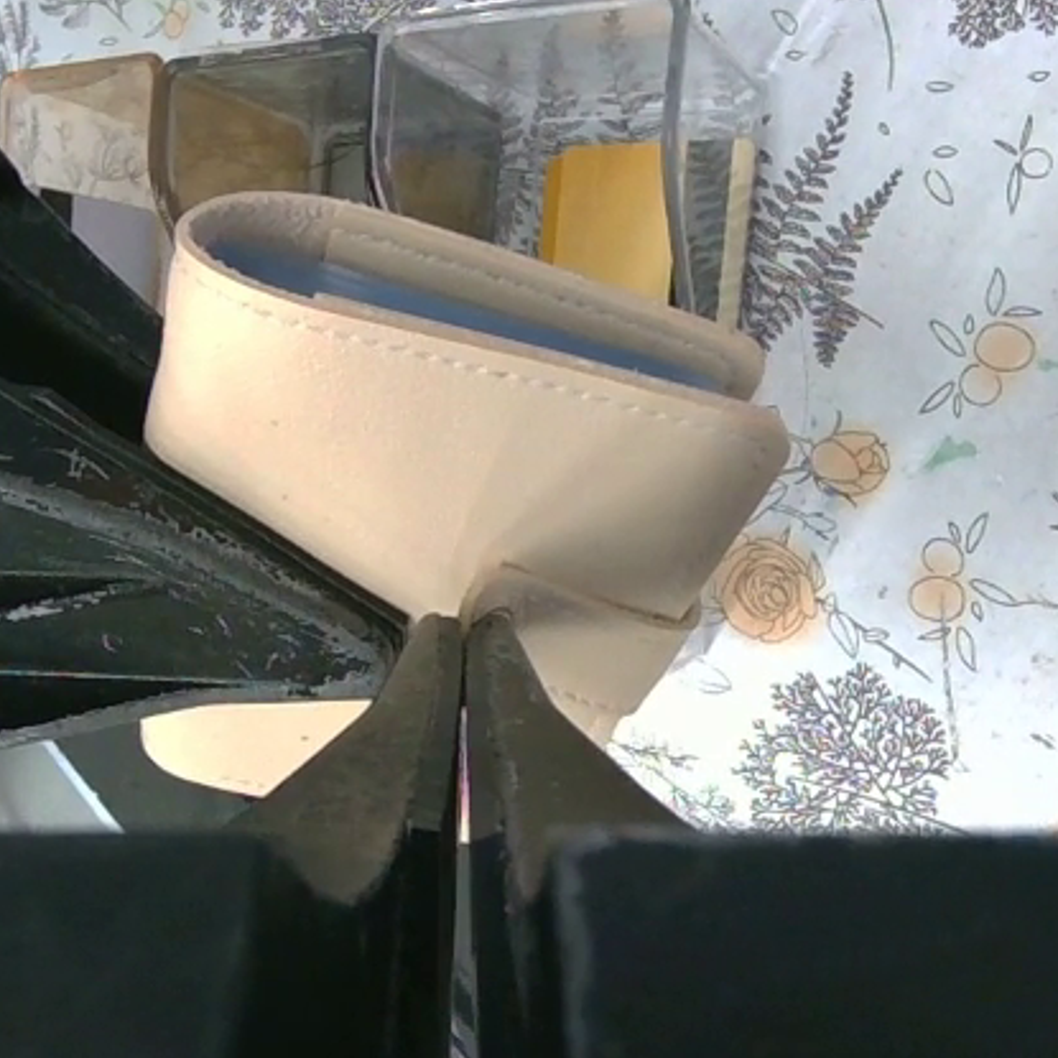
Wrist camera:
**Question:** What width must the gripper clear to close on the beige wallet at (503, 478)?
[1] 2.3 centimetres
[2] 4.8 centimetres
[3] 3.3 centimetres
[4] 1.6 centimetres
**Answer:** 2

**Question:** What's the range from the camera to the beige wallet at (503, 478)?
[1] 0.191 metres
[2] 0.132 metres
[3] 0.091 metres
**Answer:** 2

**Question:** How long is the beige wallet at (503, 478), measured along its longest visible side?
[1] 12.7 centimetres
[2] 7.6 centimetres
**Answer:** 2

